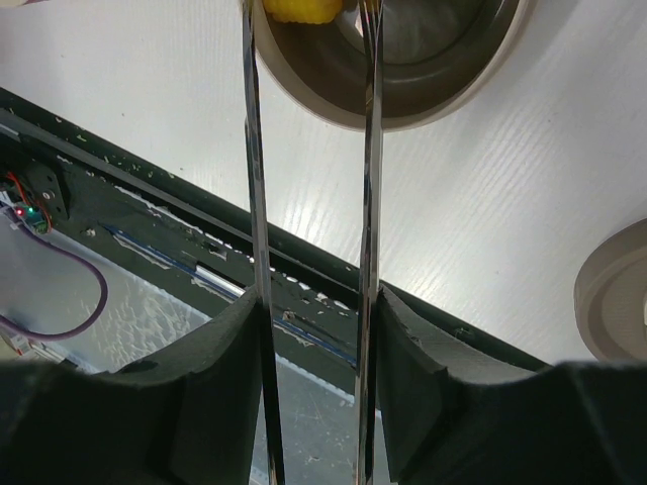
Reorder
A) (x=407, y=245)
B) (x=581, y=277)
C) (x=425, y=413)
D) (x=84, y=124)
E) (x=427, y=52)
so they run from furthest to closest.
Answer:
(x=84, y=124) → (x=407, y=245) → (x=581, y=277) → (x=427, y=52) → (x=425, y=413)

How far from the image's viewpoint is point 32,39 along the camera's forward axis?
296 mm

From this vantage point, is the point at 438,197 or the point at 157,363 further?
the point at 438,197

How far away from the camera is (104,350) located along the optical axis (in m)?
0.611

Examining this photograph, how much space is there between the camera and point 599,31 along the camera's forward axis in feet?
0.522

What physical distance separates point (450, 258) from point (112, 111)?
0.275m

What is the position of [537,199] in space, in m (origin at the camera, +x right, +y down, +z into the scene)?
(0.114, -0.024, 0.208)

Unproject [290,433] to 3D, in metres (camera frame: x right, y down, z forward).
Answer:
(-0.042, 0.242, 0.500)

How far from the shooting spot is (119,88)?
11.35 inches

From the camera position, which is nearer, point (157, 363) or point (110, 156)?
point (157, 363)

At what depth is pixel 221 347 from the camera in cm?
8.5

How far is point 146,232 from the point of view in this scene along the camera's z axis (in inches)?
14.87

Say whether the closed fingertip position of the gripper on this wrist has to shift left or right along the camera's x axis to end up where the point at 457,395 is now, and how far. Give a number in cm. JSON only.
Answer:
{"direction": "right", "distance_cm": 1.9}

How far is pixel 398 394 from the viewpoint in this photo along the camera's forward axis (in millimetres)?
88

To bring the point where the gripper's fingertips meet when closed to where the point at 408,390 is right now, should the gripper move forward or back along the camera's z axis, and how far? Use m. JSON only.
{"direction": "back", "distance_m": 0.072}

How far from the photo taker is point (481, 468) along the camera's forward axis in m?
0.052

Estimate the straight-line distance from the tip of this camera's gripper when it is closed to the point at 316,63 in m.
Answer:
0.110

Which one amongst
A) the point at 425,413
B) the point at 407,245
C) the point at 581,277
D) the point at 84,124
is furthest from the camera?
the point at 84,124

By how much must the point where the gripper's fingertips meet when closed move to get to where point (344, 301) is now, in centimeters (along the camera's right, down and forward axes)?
(1.9, 3.0, 17.2)

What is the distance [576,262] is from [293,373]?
0.288m

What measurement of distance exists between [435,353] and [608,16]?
16.2 centimetres

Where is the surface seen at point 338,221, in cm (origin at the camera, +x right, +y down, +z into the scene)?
(1.0, -1.5, 27.5)

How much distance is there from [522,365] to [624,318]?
89 millimetres

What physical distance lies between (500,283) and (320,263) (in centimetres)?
13.0

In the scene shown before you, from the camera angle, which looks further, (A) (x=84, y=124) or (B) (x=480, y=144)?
(A) (x=84, y=124)

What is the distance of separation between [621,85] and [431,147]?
85mm

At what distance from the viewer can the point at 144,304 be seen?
1.516 feet
